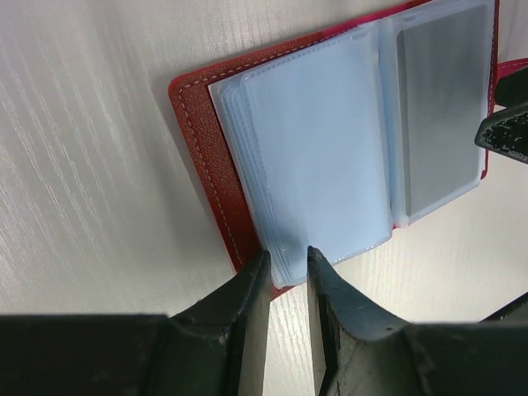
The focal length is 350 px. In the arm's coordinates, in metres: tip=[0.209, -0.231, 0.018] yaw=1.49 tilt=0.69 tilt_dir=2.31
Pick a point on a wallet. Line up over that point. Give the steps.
Wallet: pixel (328, 137)
Spot straight below the gripper: (285, 255)
Error right in the image ≈ 0.018 m
Error up in the image ≈ 0.050 m
Image right, in the arm's axes = (cos(yaw), sin(yaw)) = (cos(1.49), sin(1.49)) = (0.081, 0.997)
Image up, in the arm's axes = (-sin(yaw), cos(yaw)) = (-0.997, 0.081)
Move = error right × image right + error up × image up = 0.018 × (0.081, 0.997) + 0.050 × (-0.997, 0.081) = (-0.048, 0.022) m
New position = tip + move = (0.209, -0.231) + (-0.048, 0.022) = (0.161, -0.209) m
Length of the move = √((-0.048)² + 0.022²) = 0.053 m
Already lined up (within 0.02 m)? 0.053 ≥ 0.02, so no
